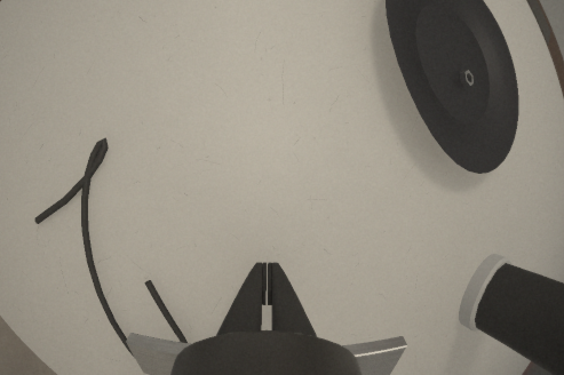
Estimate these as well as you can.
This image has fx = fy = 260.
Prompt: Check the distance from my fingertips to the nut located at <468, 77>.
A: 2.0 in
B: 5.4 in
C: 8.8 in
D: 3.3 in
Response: C

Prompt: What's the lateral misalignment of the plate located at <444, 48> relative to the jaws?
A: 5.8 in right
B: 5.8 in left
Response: A

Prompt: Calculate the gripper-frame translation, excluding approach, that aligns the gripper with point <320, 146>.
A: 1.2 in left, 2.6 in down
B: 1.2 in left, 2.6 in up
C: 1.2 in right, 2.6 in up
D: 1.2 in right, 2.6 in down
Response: C

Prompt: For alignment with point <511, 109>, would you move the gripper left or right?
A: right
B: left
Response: A

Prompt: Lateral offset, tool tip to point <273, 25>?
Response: 0.2 in right

